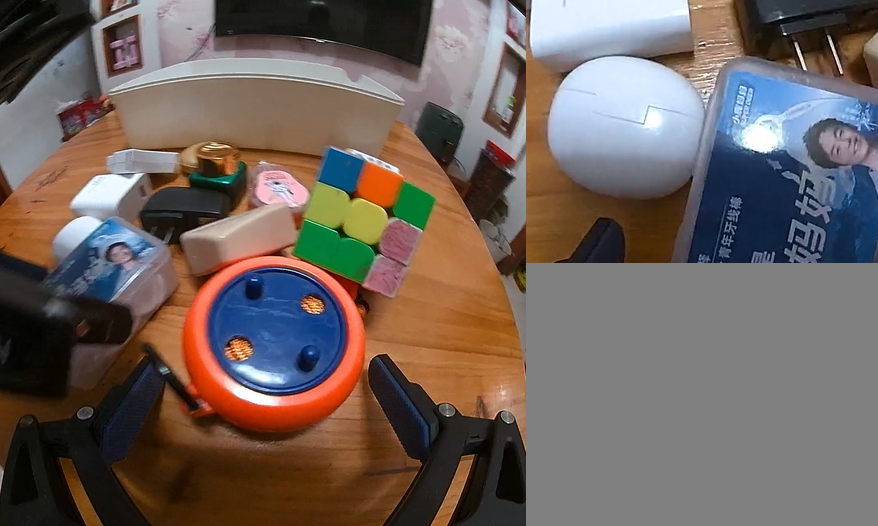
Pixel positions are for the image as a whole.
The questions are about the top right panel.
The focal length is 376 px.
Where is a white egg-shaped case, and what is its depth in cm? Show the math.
Position in the image: (625, 126)
Endpoints: (609, 195), (639, 58)
Size in pixels = sqrt((639 - 609)^2 + (195 - 58)^2) = 140 px
Real size: about 4.4 cm
Distance from the camera = focal length * real size / size in pixels = 376 * 4.4 / 140 = 11.8 cm
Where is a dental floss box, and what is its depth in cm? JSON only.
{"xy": [783, 214], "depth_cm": 9.7}
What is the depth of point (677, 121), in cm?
11.2
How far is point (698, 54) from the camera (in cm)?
13.6
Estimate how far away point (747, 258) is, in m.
0.095
